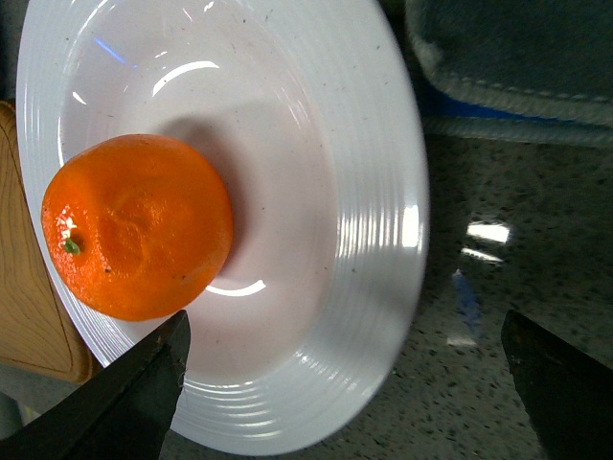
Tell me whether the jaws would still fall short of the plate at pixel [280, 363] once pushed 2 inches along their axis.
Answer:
No.
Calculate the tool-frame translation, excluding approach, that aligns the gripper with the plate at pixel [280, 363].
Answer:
1.8 centimetres left, 4.7 centimetres down.
